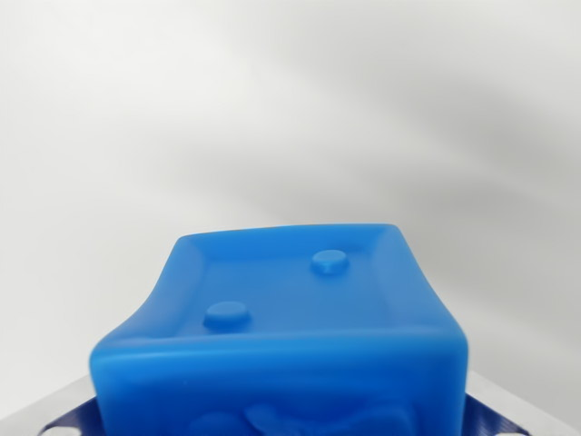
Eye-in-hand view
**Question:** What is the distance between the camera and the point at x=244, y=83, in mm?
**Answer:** About 261 mm

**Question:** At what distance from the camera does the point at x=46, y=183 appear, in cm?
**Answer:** About 27.8 cm

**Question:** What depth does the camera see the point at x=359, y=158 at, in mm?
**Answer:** About 273 mm

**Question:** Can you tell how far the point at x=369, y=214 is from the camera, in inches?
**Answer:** About 11.1 in

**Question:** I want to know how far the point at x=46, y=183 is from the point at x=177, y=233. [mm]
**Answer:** About 82 mm

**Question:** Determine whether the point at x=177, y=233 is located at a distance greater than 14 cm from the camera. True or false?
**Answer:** True

